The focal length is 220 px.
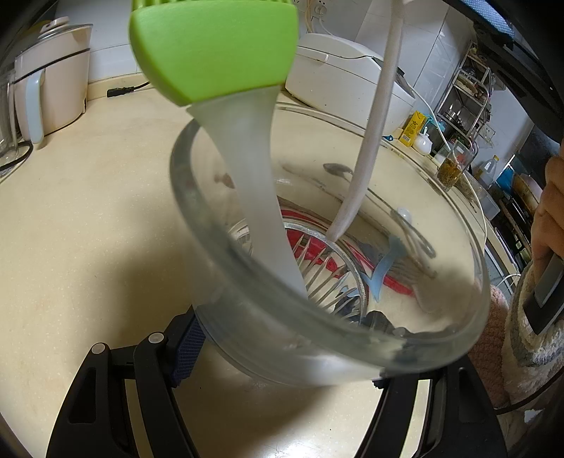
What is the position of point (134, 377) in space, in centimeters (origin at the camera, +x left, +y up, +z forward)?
(5.6, -5.5, 5.8)

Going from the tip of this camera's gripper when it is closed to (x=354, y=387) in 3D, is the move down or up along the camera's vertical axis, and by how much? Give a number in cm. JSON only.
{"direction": "down", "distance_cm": 6.0}

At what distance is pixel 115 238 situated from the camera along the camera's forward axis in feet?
0.417

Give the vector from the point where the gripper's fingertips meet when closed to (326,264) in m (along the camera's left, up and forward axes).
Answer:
(-0.039, 0.015, 0.031)

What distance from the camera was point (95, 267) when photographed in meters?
0.108

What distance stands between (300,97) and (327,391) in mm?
573

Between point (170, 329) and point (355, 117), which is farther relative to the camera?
point (355, 117)

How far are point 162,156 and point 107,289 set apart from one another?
6.11 inches

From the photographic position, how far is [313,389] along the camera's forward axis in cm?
10.2

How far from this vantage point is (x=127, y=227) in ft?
0.445

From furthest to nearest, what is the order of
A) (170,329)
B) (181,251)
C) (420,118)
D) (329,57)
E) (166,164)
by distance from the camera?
(420,118), (329,57), (166,164), (181,251), (170,329)

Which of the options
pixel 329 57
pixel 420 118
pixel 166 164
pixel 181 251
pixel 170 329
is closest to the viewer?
pixel 170 329

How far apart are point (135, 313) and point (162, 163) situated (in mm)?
157

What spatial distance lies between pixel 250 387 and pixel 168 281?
8.0 centimetres

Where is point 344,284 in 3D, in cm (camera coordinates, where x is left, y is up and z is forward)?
(-5.2, -3.5, 15.5)

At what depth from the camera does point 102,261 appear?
0.371 feet

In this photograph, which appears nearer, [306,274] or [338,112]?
[306,274]

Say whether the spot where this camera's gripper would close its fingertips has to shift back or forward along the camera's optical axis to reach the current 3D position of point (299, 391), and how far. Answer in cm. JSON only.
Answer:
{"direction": "back", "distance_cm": 3.0}

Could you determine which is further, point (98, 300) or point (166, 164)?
point (166, 164)

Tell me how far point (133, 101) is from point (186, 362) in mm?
457

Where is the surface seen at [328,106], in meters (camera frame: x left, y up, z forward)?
(-0.117, 0.292, 0.406)

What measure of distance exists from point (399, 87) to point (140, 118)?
18.92 inches

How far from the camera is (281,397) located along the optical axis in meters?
0.096

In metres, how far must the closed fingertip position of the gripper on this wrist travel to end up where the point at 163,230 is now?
0.094

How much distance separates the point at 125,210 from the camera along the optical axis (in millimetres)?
144

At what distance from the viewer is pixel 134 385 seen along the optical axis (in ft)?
0.250

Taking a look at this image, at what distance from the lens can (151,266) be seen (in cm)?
12.5
